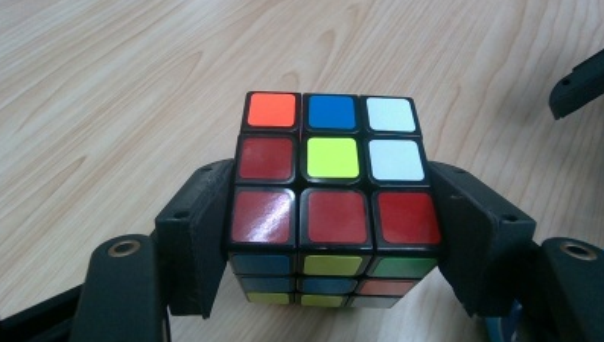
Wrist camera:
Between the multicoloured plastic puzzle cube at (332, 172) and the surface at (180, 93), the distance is 145 mm.
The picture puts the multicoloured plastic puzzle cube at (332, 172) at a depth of 93 mm.
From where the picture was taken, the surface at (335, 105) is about 108 mm away.
